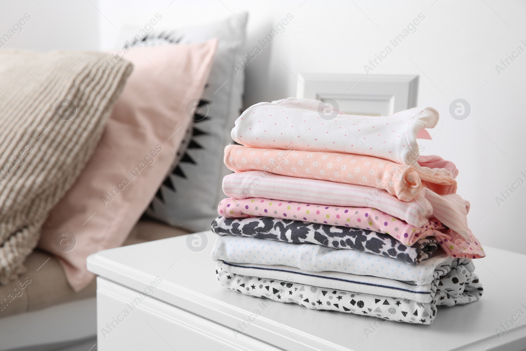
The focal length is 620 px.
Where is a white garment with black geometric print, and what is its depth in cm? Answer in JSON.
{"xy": [354, 300], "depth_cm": 61.4}
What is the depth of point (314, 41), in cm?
104.5
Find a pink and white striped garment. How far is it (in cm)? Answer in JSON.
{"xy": [351, 198], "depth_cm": 60.9}
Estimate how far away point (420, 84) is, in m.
0.91
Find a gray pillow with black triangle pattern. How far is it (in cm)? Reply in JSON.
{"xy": [204, 129], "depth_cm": 113.5}
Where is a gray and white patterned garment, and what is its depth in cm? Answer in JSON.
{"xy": [325, 236], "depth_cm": 62.4}
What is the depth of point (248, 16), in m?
1.17
